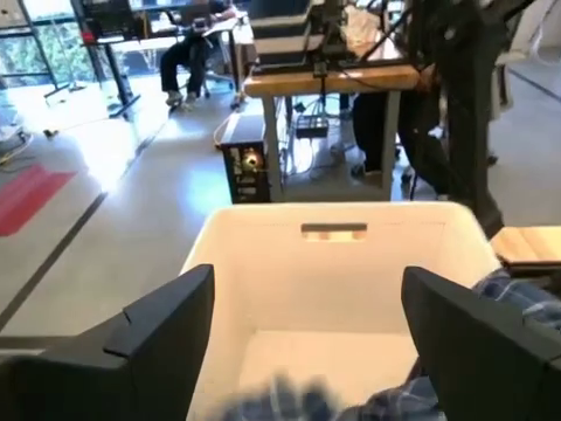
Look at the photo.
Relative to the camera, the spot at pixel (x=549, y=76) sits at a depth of 12.3 ft.
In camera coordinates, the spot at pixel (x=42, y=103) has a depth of 13.6 ft.
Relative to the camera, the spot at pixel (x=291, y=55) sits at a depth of 5.5 ft.
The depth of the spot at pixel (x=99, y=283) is 6.0 ft.
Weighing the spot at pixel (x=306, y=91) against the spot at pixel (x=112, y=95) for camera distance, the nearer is the spot at pixel (x=306, y=91).
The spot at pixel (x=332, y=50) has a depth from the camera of 5.3 ft.
